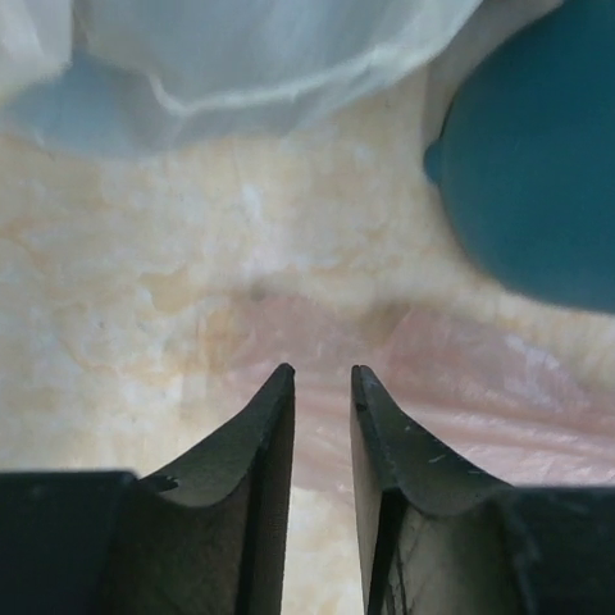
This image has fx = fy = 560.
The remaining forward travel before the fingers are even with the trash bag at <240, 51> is 127 mm.
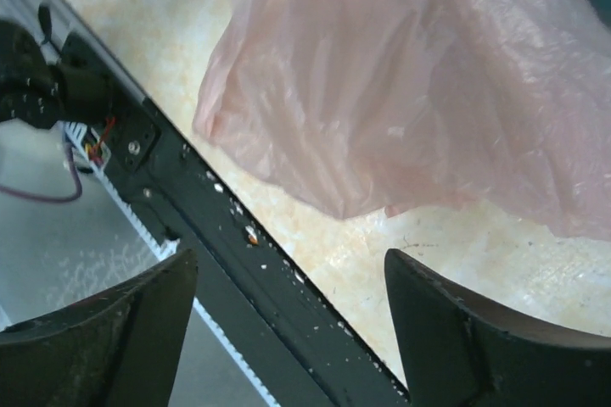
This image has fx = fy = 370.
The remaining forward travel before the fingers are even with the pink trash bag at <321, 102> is 83 mm.
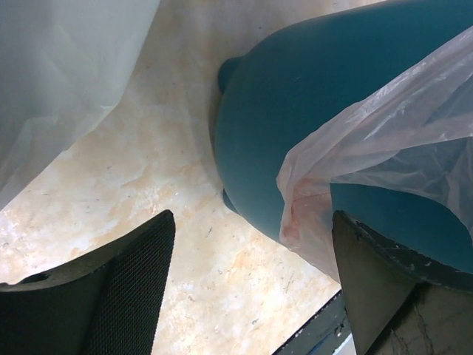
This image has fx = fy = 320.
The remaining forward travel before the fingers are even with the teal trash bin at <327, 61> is 76 mm.
